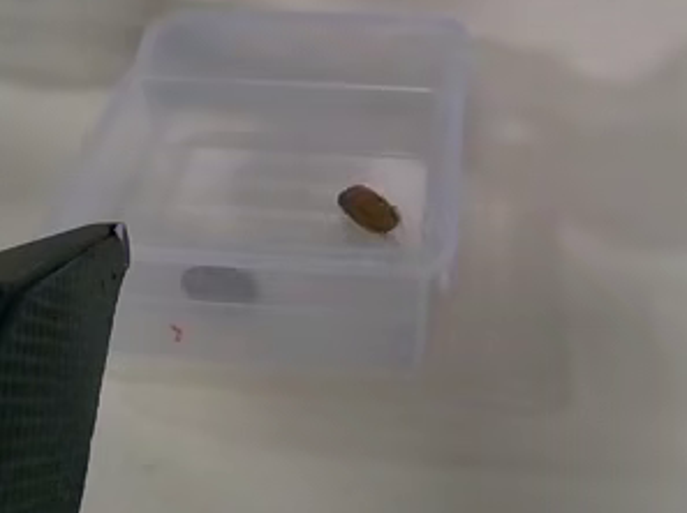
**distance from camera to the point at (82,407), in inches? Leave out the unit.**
3.5

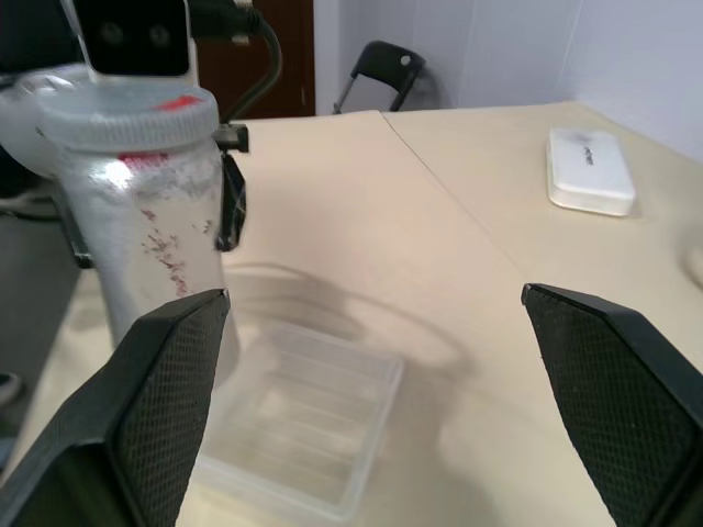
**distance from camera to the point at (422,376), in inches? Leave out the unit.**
12.2

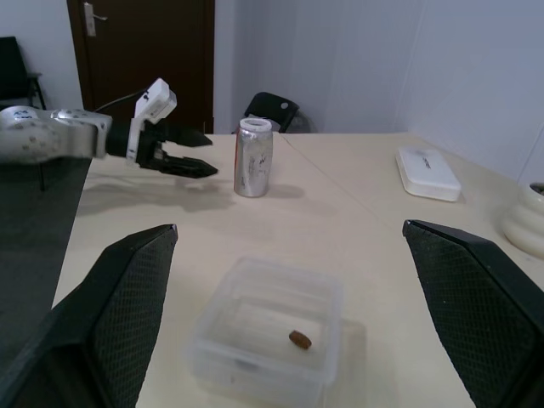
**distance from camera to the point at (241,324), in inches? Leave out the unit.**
11.5

